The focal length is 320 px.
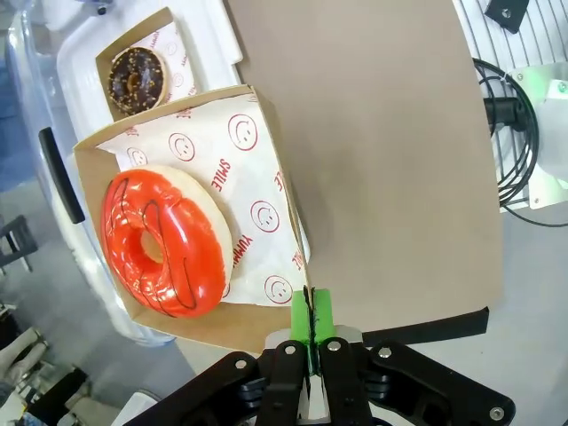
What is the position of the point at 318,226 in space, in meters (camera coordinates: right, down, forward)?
(0.044, 0.012, 0.413)

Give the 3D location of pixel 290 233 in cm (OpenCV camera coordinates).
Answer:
(0.4, 0.8, 16.6)

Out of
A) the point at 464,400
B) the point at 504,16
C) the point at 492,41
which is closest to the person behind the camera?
the point at 464,400

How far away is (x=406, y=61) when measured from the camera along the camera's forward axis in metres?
0.309

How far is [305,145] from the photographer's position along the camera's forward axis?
37.6 centimetres

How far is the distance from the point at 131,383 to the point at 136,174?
327.3cm

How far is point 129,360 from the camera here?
2430 mm

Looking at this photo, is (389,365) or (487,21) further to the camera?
(487,21)

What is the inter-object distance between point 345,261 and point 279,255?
0.266m

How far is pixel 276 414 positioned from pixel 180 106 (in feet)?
0.472

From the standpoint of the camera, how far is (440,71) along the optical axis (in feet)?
0.991

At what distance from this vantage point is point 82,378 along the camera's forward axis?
303.0 centimetres

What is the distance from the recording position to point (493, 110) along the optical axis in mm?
387

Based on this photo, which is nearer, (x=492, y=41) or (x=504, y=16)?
(x=504, y=16)

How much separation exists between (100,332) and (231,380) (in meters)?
2.947

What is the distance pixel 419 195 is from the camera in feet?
1.194

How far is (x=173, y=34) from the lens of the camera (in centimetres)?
34.8

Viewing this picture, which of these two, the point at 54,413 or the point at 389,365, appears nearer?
the point at 389,365

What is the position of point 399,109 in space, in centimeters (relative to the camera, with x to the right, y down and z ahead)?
(13.0, -12.1, 33.2)

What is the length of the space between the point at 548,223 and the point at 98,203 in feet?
2.141

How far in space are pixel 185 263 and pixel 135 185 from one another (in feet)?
0.167

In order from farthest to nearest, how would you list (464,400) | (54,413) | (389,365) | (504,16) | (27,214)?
(54,413), (27,214), (504,16), (389,365), (464,400)

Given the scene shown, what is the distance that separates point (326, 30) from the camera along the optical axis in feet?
1.039
